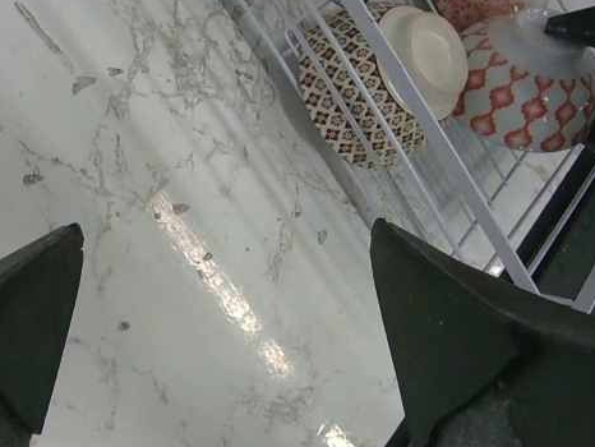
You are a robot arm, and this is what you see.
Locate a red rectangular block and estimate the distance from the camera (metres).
There isn't a red rectangular block in this view.
